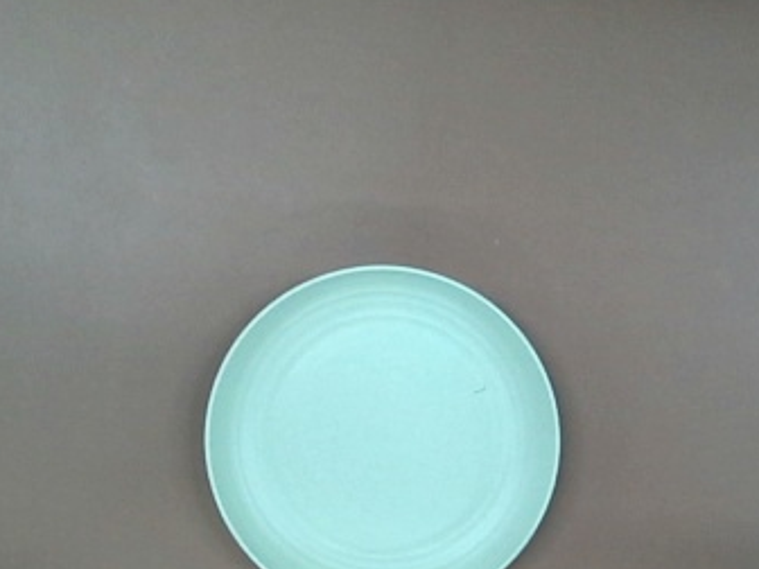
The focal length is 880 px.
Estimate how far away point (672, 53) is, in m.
0.553
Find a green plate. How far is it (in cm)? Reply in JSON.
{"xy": [382, 439], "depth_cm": 57.6}
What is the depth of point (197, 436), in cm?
58.4
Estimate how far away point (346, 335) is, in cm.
56.9
